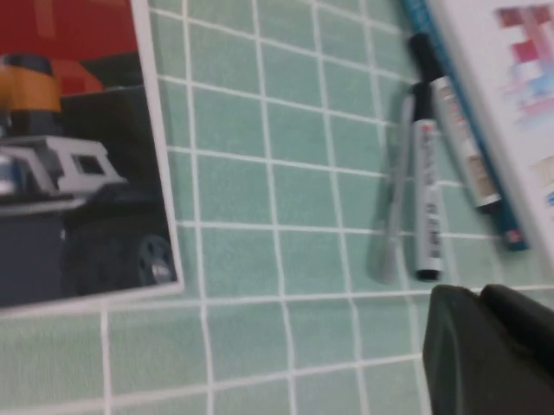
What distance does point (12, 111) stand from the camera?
0.715ft

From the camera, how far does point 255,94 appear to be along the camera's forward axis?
0.934 ft

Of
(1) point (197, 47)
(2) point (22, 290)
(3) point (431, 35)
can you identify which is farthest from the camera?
(3) point (431, 35)

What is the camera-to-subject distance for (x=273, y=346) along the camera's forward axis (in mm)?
253

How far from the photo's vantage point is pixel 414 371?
0.976 ft

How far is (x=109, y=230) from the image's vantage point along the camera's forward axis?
8.73 inches

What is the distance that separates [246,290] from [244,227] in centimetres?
3.1

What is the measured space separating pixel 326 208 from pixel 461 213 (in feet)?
0.390

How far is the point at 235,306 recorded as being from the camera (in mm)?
245

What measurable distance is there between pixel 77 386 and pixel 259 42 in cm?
19.9

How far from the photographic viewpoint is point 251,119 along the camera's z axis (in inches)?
10.96

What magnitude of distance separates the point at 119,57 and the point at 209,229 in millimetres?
91

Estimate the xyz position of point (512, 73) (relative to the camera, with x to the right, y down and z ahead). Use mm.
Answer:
(177, -104, 389)

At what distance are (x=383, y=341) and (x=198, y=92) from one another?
16.7 centimetres

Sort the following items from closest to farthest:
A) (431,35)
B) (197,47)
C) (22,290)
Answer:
(22,290) < (197,47) < (431,35)

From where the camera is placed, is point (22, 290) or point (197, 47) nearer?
point (22, 290)

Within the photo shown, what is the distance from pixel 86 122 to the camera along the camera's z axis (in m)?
0.232

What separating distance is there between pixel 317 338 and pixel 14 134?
0.553 ft

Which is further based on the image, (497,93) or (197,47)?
(497,93)

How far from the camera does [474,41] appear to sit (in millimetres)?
377

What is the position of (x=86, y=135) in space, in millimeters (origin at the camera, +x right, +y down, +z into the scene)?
(-81, -35, 230)

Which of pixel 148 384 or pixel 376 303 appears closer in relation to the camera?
pixel 148 384

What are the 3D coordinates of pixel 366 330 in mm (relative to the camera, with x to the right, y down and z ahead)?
(52, 64, 287)
